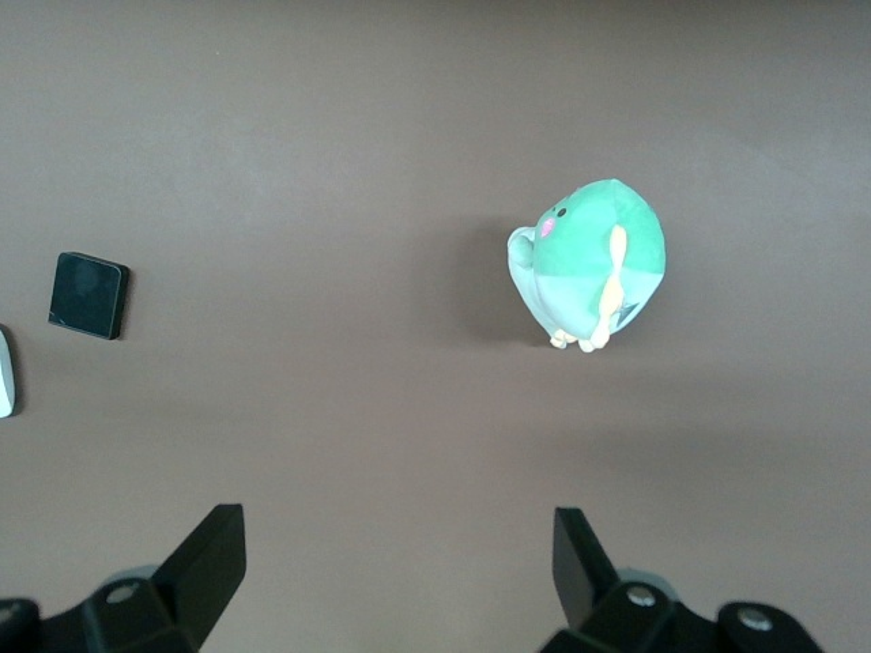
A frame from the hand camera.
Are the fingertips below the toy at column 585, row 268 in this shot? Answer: Yes.
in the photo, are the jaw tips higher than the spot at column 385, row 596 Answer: Yes.
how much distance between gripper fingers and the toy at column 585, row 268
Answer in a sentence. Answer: I'd put it at 28.4 cm.
